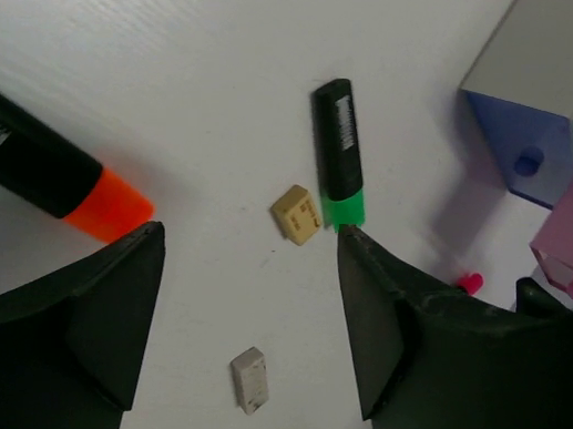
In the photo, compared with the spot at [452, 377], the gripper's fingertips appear higher.
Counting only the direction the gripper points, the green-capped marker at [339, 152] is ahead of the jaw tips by 0.096 m.
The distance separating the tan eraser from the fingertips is 0.111 m.
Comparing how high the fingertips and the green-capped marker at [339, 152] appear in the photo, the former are lower.
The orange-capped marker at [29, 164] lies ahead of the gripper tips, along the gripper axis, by 0.018 m.
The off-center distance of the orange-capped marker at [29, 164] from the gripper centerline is 0.077 m left.
